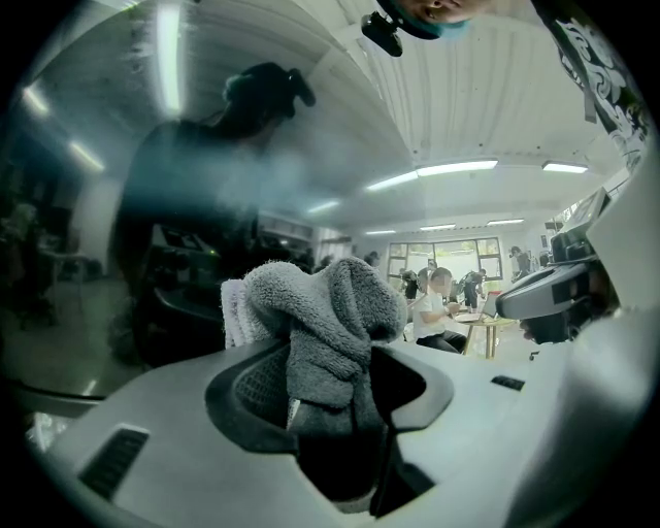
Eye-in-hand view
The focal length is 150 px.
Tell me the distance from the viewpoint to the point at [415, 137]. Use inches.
63.5 in or so.
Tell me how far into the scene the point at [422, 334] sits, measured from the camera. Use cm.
The point at [422, 334] sits about 136.2 cm away.
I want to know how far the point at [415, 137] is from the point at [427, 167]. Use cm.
Around 47.4 cm.
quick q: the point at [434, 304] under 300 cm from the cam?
Yes
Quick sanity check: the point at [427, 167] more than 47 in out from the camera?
Yes
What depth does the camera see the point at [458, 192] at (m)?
The camera is 2.682 m from the point at [458, 192].
